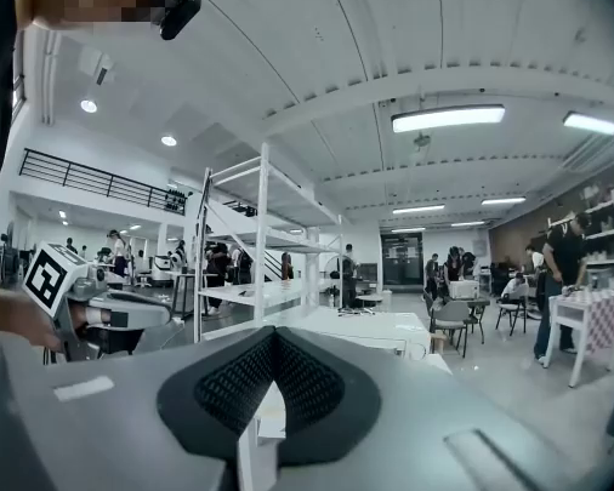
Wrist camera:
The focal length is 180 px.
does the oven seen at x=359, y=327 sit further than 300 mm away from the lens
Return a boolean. true
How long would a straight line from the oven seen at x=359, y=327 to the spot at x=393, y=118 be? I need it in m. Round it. About 1.84 m, straight-line.
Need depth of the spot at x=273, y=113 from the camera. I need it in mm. Estimated at 1791 mm.
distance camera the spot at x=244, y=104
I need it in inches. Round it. Depth: 62 in.
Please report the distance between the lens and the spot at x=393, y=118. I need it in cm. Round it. 147 cm or so.
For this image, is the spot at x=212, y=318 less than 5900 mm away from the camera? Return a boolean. true
